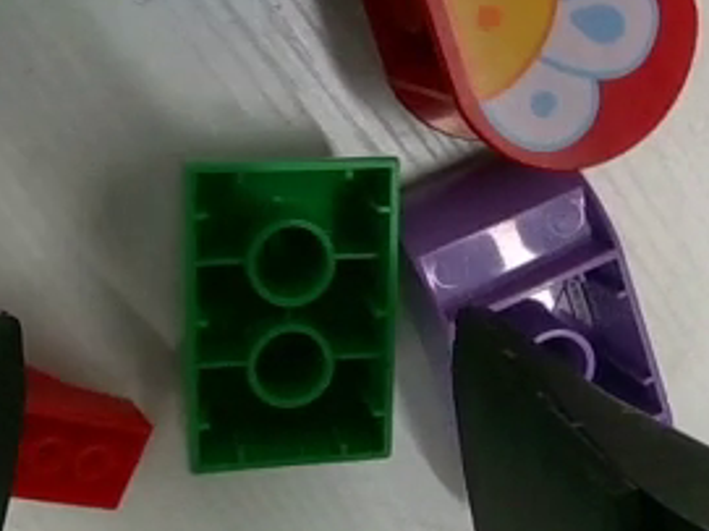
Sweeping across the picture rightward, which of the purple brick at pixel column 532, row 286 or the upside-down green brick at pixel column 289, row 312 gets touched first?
the upside-down green brick

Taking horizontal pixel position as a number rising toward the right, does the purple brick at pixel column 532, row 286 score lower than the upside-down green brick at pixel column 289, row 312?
no

